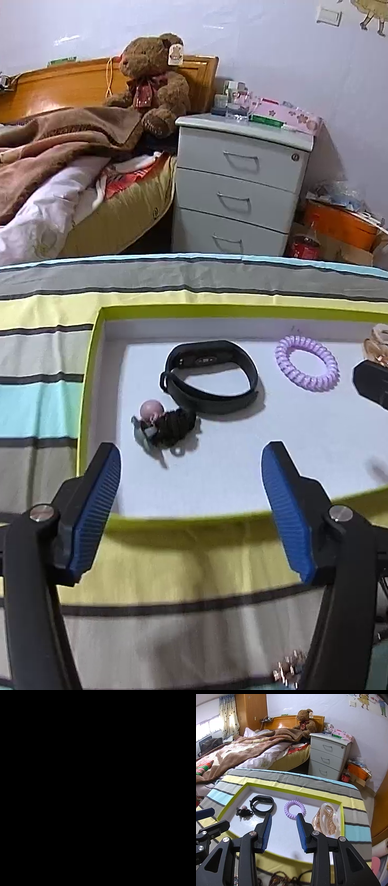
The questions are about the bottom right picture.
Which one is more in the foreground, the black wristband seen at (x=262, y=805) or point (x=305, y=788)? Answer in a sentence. Of the two, the black wristband seen at (x=262, y=805) and point (x=305, y=788), the one nearest the camera is the black wristband seen at (x=262, y=805).
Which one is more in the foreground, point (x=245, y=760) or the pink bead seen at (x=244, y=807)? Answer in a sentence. Of the two, point (x=245, y=760) and the pink bead seen at (x=244, y=807), the one nearest the camera is the pink bead seen at (x=244, y=807).
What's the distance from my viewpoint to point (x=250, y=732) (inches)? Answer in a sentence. Point (x=250, y=732) lies at roughly 58.2 in from the camera.
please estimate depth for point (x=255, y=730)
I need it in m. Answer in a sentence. From where the picture was taken, point (x=255, y=730) is about 1.651 m away.
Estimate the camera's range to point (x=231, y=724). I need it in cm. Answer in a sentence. From the lens, point (x=231, y=724) is about 158.7 cm away.
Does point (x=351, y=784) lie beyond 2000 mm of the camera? no
